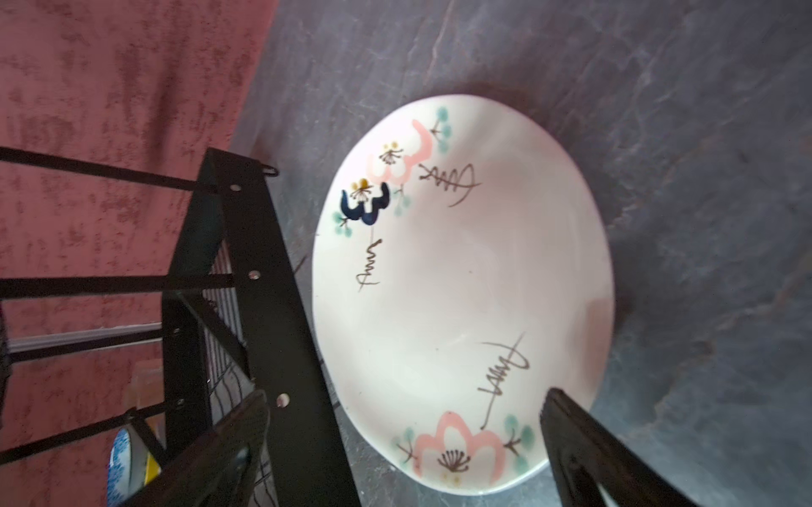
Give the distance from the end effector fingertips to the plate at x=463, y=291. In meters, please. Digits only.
0.076
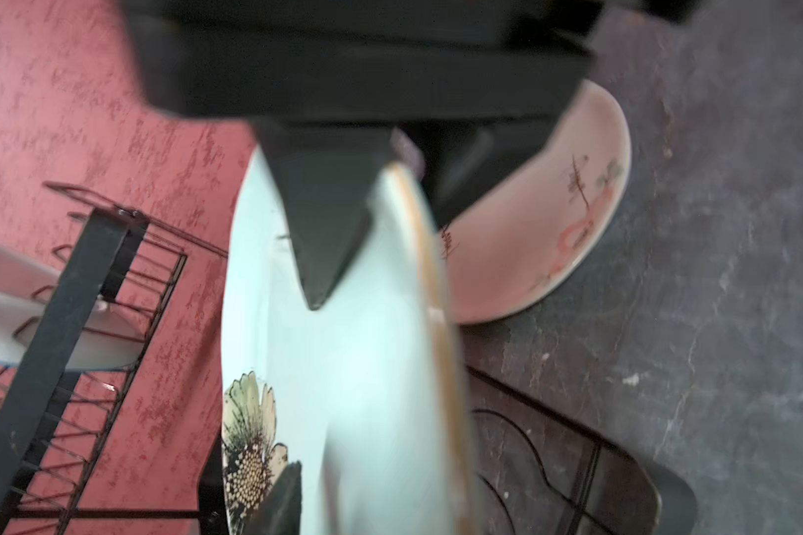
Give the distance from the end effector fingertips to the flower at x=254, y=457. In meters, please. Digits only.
0.109
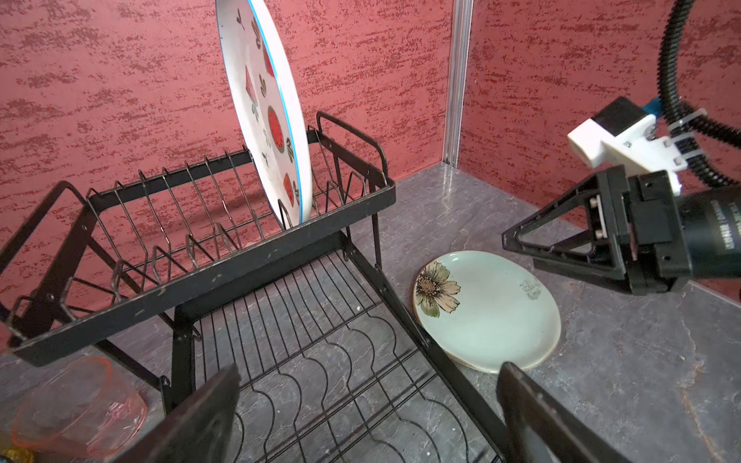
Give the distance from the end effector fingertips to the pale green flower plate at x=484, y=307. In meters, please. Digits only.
0.359
